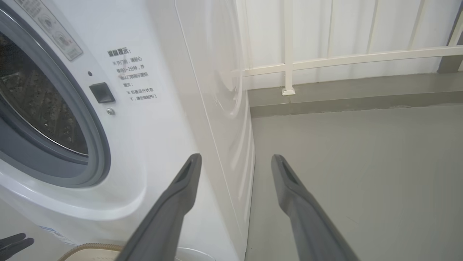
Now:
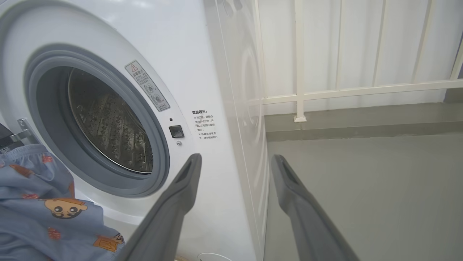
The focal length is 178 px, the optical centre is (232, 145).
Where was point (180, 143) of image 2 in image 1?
[112, 112]
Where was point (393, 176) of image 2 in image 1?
[387, 151]
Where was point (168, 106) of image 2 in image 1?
[81, 51]
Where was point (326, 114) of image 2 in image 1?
[315, 87]
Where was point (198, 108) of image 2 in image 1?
[117, 47]
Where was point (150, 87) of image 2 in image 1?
[48, 21]
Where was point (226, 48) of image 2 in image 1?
out of view
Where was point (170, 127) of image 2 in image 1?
[92, 87]
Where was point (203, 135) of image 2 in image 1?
[134, 94]
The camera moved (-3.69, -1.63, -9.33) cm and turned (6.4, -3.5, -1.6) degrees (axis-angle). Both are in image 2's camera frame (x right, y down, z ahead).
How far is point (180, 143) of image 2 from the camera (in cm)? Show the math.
Match in image 1: (112, 112)
Lens distortion: small
Without the rotation = (112, 112) rotated by (-6.4, 3.5, 1.6) degrees = (129, 130)
Shift in x = 129 - 180 = -51 px
Pixels from centre = 129 - 232 = -103 px
Depth = (focal length * move right - pixels from centre * move ahead) / shift = (178 * (-3.69) - (-103) * (-9.33)) / (-51) = (-656.82 - 960.99) / (-51) = -1617.81 / (-51) = 31.7 cm
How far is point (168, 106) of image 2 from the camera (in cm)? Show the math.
Match in image 1: (81, 51)
Lens distortion: too large to triangulate
Depth: about 28.3 cm
